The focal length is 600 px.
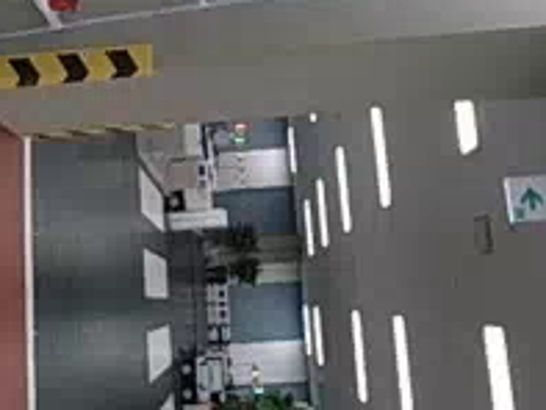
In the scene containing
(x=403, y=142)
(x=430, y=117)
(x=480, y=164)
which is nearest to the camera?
(x=480, y=164)

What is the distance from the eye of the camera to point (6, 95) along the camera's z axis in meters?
2.353

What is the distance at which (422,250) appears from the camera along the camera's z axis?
18.439 feet

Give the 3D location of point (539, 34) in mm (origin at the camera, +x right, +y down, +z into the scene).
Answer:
(960, -625, 2346)

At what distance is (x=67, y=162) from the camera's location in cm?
400.1

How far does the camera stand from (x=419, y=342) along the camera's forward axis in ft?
19.475

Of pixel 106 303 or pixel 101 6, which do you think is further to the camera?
pixel 106 303

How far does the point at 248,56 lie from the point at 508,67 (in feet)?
3.684

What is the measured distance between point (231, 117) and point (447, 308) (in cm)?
297.5

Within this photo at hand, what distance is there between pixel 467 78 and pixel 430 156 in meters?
2.586

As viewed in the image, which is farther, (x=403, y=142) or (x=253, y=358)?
(x=253, y=358)

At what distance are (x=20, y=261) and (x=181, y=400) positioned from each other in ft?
22.575

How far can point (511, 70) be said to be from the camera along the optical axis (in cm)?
267.9

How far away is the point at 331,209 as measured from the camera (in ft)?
31.157

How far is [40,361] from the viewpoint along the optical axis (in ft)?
10.305

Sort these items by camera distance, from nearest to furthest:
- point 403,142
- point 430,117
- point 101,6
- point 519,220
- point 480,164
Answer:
point 101,6 < point 519,220 < point 480,164 < point 430,117 < point 403,142

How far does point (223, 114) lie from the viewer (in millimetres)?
2868

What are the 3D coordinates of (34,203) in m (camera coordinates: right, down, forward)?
(-1.342, -0.008, 3.239)

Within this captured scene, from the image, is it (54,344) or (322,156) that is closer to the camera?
(54,344)

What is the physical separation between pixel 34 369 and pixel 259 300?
7.430m

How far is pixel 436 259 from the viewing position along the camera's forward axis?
17.301ft

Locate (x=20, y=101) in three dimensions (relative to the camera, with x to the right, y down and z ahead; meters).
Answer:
(-1.060, -0.438, 2.410)

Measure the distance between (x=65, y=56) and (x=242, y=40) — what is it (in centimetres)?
66.9
